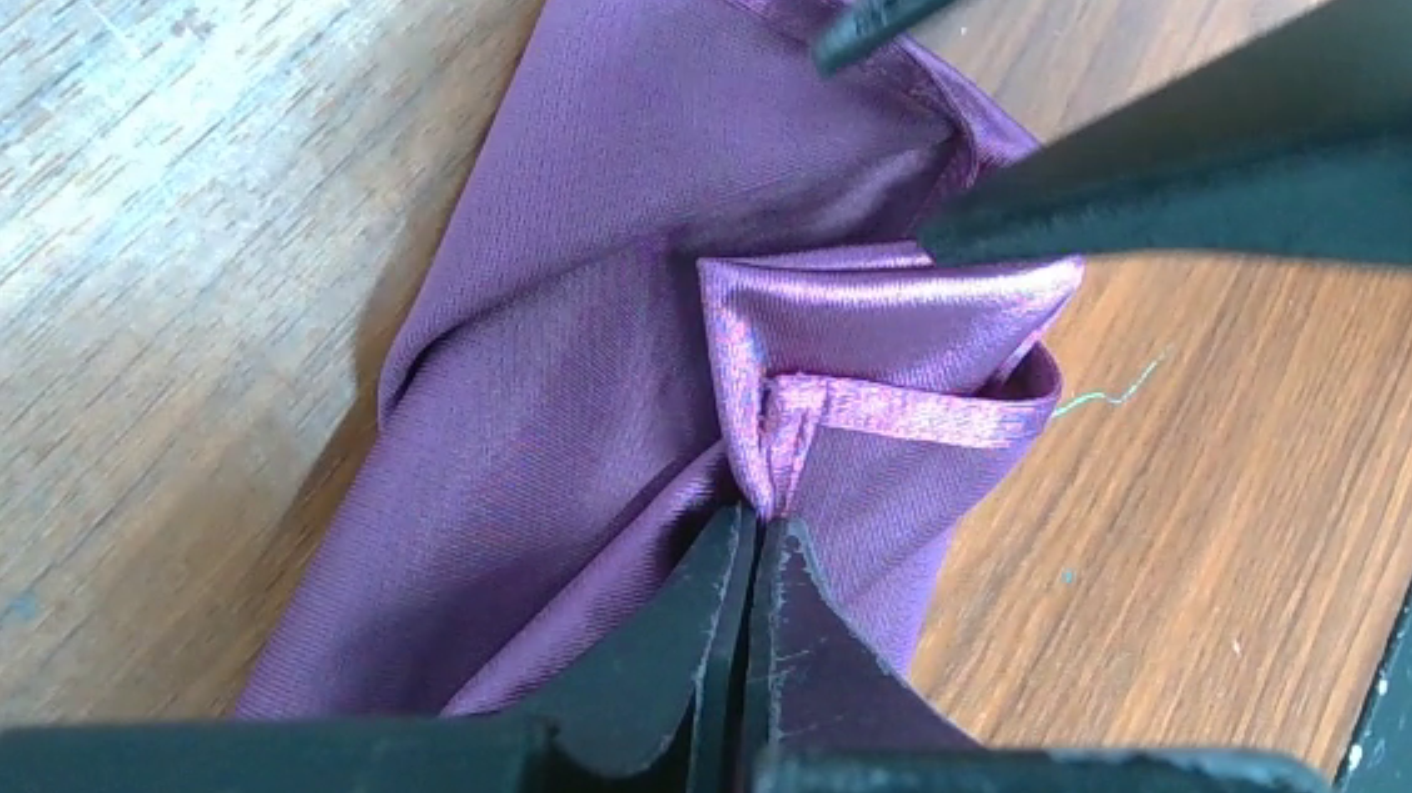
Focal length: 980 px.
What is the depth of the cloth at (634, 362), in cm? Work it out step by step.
Actual size ≈ 8.9 cm
Edge pixels: (431, 272), (966, 511)
Apparent size = √((966 - 431)² + (511 - 272)²) = 586 px
Distance from the camera = focal length · actual size / apparent size = 980 · 8.9 / 586 = 14.9 cm
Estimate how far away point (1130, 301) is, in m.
0.218
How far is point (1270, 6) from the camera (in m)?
0.248
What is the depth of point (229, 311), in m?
0.118
